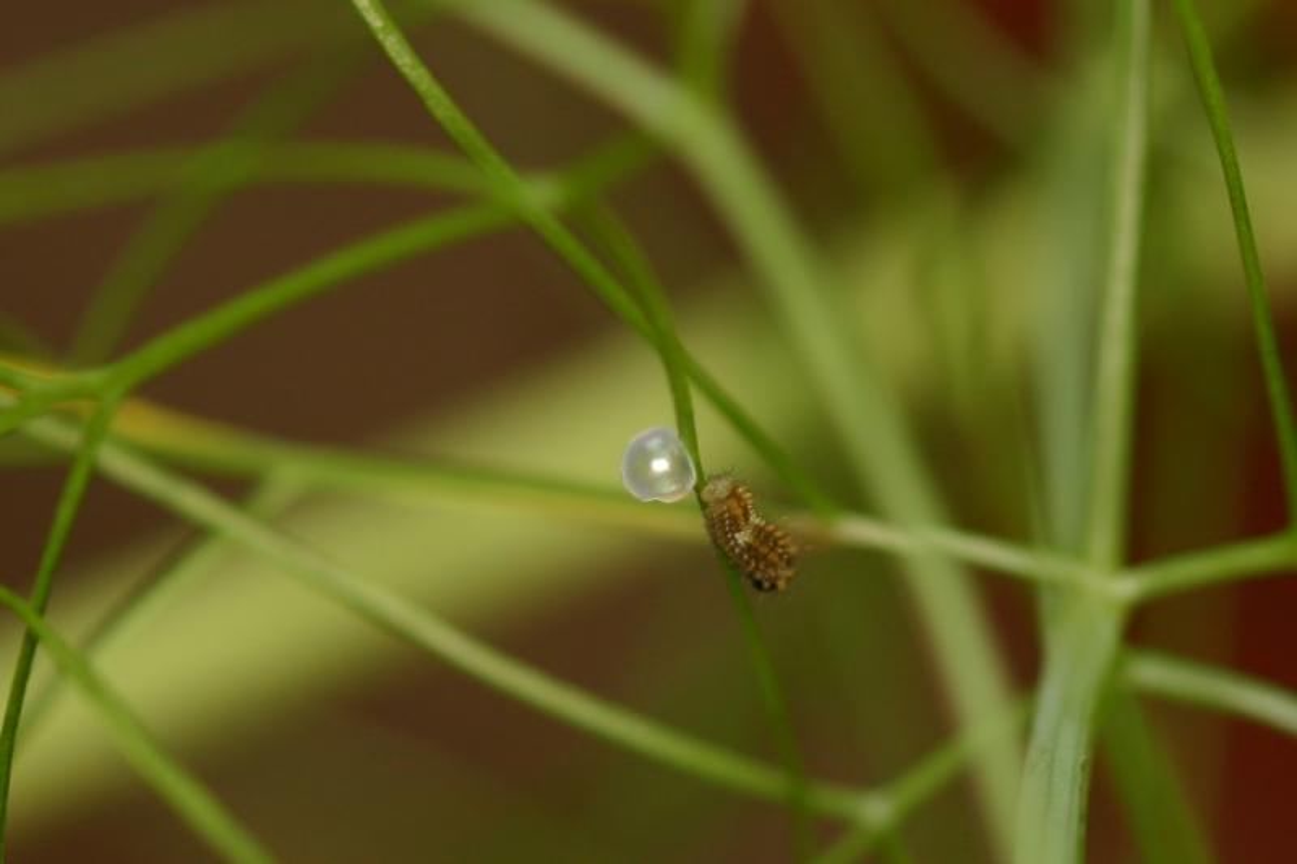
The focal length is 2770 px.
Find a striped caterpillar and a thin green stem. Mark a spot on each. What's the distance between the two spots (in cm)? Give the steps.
Striped caterpillar: pixel (748, 535), depth: about 4.2 cm
Thin green stem: pixel (449, 637), depth: about 4.3 cm
Offset in the image plane: about 0.5 cm
Depth offset = 4.3 - 4.2 = 0.1 cm
Total distance = sqrt(offset in the image plane^2 + depth offset^2) = sqrt(0.5^2 + 0.1^2) = 0.5 cm
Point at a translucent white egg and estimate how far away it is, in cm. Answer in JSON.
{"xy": [657, 466], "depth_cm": 4.0}
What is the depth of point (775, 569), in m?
0.04
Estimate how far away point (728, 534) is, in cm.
4.1
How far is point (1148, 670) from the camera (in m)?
0.05
